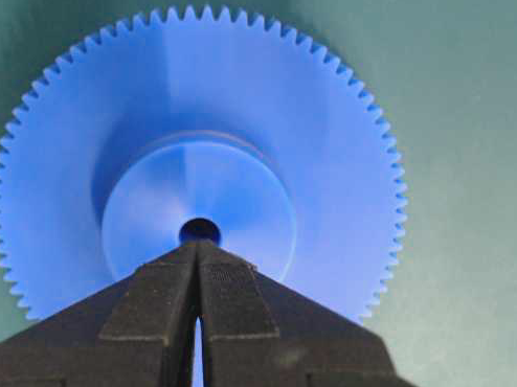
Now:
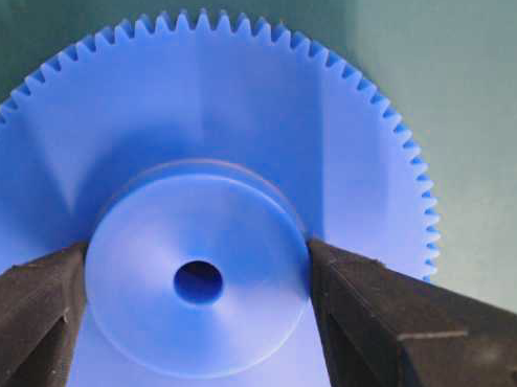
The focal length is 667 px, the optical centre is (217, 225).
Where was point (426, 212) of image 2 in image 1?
[394, 181]
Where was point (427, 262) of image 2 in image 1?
[396, 224]
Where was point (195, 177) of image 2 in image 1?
[198, 148]
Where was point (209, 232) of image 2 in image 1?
[211, 196]
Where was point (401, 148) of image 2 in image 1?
[369, 124]
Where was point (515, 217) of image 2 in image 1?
[471, 188]
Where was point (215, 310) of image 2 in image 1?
hidden
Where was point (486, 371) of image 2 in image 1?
on the gripper
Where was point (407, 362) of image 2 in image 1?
on the gripper
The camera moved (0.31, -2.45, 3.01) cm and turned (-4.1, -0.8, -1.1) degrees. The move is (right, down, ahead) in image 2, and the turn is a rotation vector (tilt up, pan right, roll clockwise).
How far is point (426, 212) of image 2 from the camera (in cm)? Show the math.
Match in image 1: (394, 181)
Lens distortion: small
With the camera's turn undone = (394, 181) rotated by (4.1, 0.8, 1.1) degrees = (407, 136)
Disparity in y = 136 − 212 = -76 px
Pixels from centre = 136 − 225 = -89 px
Depth = (focal length × move down − pixels from centre × move ahead) / disparity = (667 × (-2.45) − (-89) × 3.01) / (-76) = (-1634.15 − (-267.89)) / (-76) = -1366.26 / (-76) = 18.0 cm
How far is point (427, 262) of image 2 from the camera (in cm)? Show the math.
Match in image 1: (396, 224)
Lens distortion: small
With the camera's turn undone = (396, 224) rotated by (4.1, 0.8, 1.1) degrees = (407, 180)
Disparity in y = 180 − 262 = -82 px
Pixels from centre = 180 − 225 = -45 px
Depth = (focal length × move down − pixels from centre × move ahead) / disparity = (667 × (-2.45) − (-45) × 3.01) / (-82) = (-1634.15 − (-135.45)) / (-82) = -1498.7 / (-82) = 18.3 cm
